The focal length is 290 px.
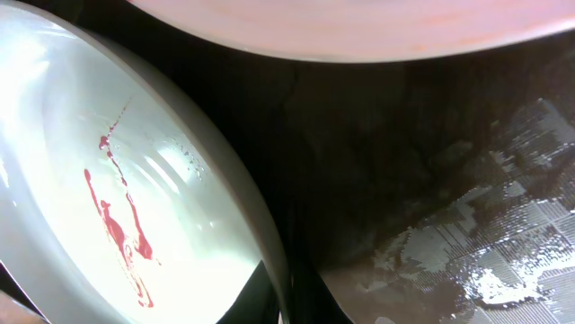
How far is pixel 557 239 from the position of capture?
0.063 m

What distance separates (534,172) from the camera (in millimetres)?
60

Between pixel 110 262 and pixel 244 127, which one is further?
pixel 110 262

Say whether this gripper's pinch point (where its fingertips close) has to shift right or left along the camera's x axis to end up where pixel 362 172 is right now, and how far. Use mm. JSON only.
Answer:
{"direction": "right", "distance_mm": 20}

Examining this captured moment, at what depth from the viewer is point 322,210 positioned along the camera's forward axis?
8.5cm

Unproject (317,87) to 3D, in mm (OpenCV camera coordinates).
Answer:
(8, -18, 72)

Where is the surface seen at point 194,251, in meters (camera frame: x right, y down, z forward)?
(-0.036, 0.036, 0.117)

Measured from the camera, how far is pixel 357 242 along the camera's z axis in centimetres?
8.4

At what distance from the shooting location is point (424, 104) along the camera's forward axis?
64 mm

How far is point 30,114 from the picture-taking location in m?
0.127

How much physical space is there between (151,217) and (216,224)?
0.115 ft

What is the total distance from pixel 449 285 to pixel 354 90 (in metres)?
0.058

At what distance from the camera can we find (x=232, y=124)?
0.288ft

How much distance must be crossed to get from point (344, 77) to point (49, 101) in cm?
12.1

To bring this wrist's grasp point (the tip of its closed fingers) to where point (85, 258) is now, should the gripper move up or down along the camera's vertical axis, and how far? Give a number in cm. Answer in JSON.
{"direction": "down", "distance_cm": 2.0}

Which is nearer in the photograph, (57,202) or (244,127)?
(244,127)

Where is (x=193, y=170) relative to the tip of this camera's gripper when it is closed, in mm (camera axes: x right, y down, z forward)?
(-31, -32, 5)

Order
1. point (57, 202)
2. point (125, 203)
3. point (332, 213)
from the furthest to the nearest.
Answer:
point (57, 202) → point (125, 203) → point (332, 213)

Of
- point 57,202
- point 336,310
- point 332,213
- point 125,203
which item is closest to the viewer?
point 336,310

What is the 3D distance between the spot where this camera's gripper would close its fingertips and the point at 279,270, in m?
0.017

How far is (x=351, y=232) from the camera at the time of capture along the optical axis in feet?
0.275

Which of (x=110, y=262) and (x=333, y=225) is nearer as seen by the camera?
(x=333, y=225)

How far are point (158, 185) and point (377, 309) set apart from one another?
88 millimetres

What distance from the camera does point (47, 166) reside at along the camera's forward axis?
141mm

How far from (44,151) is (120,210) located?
0.049 metres

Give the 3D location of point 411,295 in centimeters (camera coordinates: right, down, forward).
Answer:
(3.7, 3.9, 8.3)
